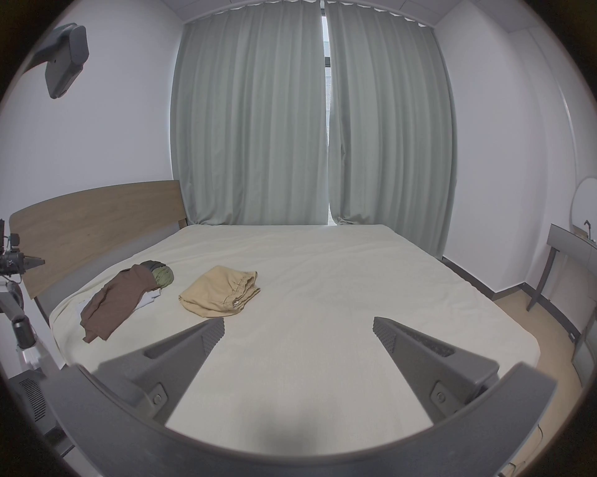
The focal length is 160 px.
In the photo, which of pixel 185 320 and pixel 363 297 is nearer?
pixel 185 320

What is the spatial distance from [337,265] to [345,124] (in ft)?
3.874

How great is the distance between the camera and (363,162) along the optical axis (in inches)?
49.01

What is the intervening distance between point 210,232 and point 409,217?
6.052 ft

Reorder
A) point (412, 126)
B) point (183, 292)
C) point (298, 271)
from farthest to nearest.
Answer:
point (412, 126) → point (298, 271) → point (183, 292)

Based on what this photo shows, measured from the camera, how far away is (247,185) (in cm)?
137.9

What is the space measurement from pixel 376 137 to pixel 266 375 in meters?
1.629

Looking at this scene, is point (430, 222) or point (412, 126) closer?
point (412, 126)

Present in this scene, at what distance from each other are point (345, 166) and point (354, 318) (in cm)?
124.3

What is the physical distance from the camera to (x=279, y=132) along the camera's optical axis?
3.967 ft

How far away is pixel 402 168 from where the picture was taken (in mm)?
1244

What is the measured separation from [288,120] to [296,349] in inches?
60.01

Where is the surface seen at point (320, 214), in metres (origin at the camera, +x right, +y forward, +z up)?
(0.209, 1.450, 0.223)

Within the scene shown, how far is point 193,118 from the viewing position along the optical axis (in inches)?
43.83

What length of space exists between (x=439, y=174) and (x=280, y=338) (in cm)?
186.0

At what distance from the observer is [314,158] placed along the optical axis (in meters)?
1.276

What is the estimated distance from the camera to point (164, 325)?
0.374 meters

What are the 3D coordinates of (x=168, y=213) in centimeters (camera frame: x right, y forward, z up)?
(-116.6, 120.2, 23.5)

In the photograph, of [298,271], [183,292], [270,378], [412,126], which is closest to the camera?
[270,378]

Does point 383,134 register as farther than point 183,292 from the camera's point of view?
Yes

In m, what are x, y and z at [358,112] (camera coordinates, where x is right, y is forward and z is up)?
(0.503, 1.080, 1.052)

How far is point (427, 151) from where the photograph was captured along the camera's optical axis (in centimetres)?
112.7

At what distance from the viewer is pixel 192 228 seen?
1.353 meters
